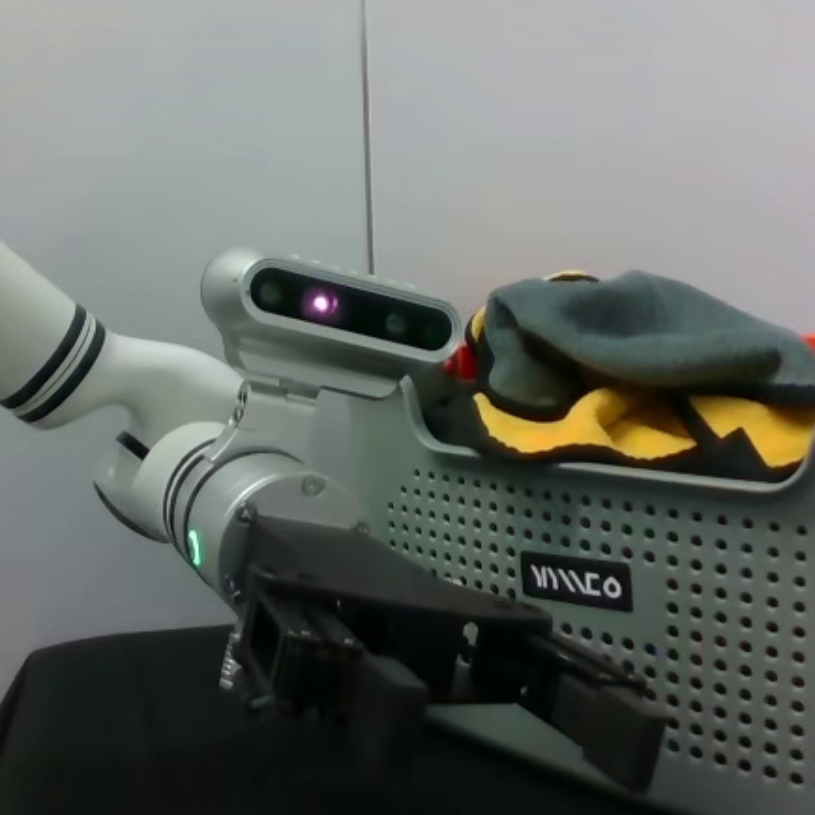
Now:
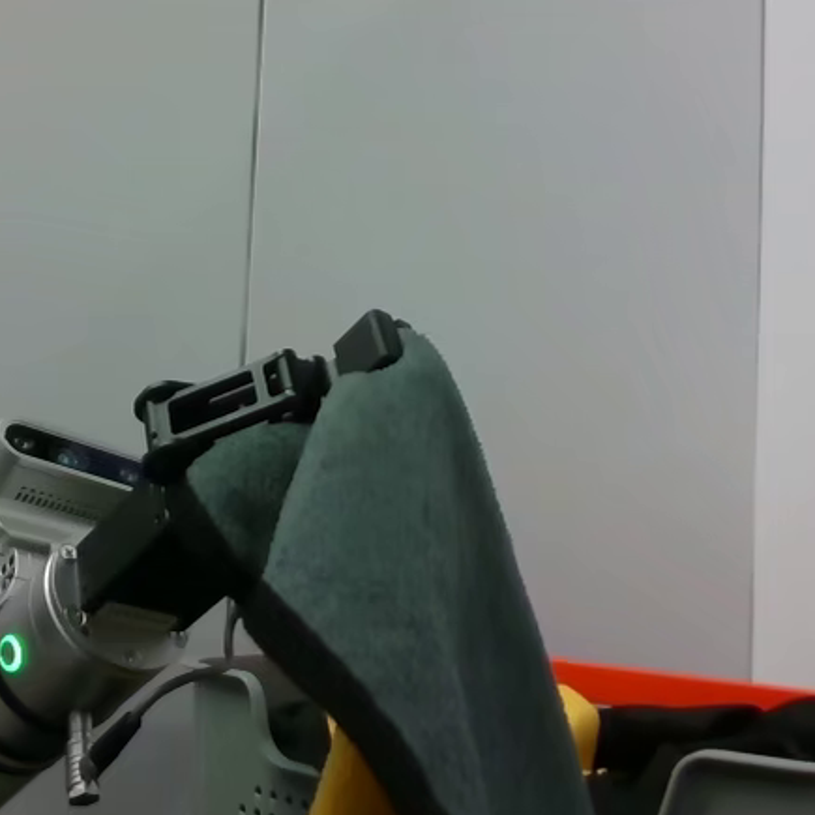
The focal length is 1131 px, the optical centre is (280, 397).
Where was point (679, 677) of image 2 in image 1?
out of view
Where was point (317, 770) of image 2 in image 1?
[471, 450]
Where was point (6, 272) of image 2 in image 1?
[116, 4]
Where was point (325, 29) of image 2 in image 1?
out of view
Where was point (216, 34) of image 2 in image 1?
out of view
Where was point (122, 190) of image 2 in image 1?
out of view
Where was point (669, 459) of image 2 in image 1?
out of view
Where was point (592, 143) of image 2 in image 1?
out of view
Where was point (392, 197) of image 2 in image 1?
out of view
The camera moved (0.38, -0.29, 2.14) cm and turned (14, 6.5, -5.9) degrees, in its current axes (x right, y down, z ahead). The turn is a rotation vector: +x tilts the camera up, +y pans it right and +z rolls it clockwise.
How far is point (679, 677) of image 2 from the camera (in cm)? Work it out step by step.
In image 1: out of view, so can't triangulate
Depth ≈ 67.7 cm
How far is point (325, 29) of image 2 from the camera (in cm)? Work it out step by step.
In image 1: out of view, so can't triangulate
Depth ≈ 78.0 cm
